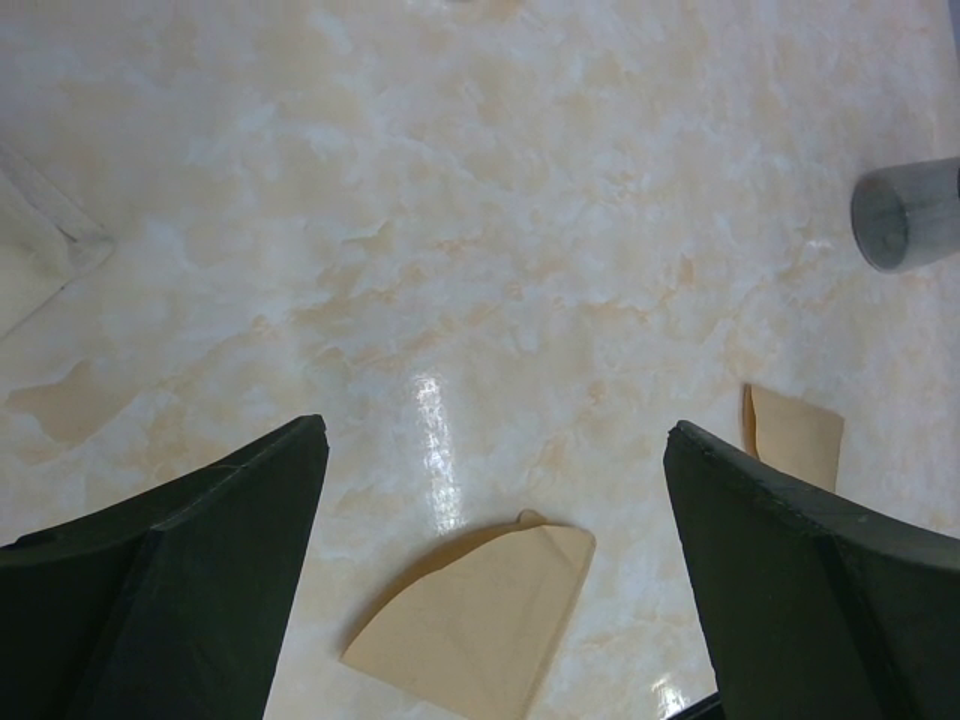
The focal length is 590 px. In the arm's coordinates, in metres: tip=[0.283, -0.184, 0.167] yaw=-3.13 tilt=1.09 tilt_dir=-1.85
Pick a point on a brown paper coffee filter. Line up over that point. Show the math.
Brown paper coffee filter: at (465, 630)
Going straight down, the gripper lands at: (345, 440)
Error right in the picture: about 0.062 m
Error up in the picture: about -0.095 m
Picture right, in the arm's axes = (cos(yaw), sin(yaw)) = (cos(-3.13), sin(-3.13)) = (-1.000, -0.012)
Picture up, in the arm's axes = (-sin(yaw), cos(yaw)) = (0.012, -1.000)
Move = error right * picture right + error up * picture up = 0.062 * (-1.000, -0.012) + (-0.095) * (0.012, -1.000) = (-0.063, 0.094) m
Target = tip + move = (0.283, -0.184) + (-0.063, 0.094) = (0.220, -0.090) m
Length of the move = sqrt((-0.063)^2 + 0.094^2) = 0.113 m
Already lined up (within 0.02 m)? 0.113 >= 0.02, so no
